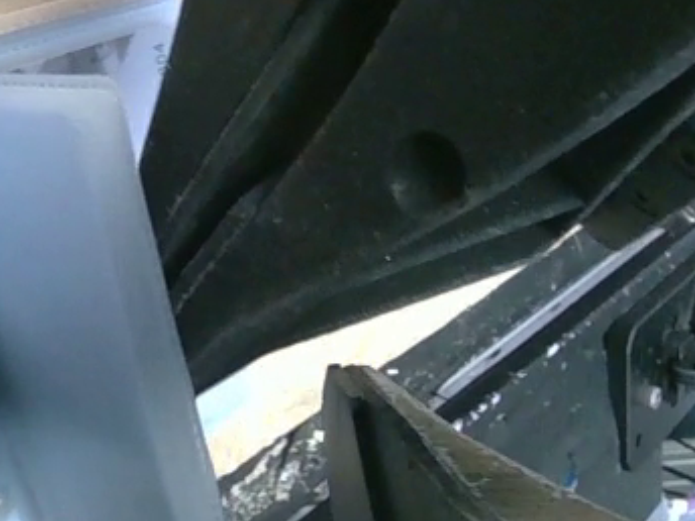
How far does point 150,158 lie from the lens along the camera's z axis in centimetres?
10.8

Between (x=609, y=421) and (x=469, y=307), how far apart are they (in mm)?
131

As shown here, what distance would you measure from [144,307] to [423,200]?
0.039 m

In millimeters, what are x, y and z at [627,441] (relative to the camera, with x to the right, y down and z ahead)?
(119, 79, 409)

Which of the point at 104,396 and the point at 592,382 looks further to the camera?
the point at 592,382

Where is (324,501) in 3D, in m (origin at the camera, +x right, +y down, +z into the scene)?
(-0.008, 0.069, 0.255)

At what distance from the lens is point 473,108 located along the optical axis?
0.077 meters

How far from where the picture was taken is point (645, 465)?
1.418ft

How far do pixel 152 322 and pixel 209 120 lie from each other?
27 mm

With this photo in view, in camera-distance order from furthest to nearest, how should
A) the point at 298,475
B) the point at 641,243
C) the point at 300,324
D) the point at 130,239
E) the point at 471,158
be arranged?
1. the point at 641,243
2. the point at 298,475
3. the point at 300,324
4. the point at 130,239
5. the point at 471,158

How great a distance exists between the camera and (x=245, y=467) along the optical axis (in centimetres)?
22.6

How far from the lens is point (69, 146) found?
0.102m

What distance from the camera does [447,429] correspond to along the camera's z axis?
0.113 meters

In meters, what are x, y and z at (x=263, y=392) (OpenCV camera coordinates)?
(-0.022, 0.034, 0.225)

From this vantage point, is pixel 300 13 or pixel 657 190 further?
pixel 657 190

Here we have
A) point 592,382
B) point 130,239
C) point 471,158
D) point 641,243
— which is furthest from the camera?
point 641,243

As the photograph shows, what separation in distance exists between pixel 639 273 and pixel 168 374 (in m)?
0.334

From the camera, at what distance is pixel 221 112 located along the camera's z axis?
9.9 centimetres

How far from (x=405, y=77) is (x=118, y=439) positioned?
6.9cm

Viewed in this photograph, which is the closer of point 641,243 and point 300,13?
point 300,13

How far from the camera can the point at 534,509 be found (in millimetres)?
88

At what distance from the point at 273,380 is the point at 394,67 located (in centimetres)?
15.7

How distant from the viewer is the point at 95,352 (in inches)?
4.54
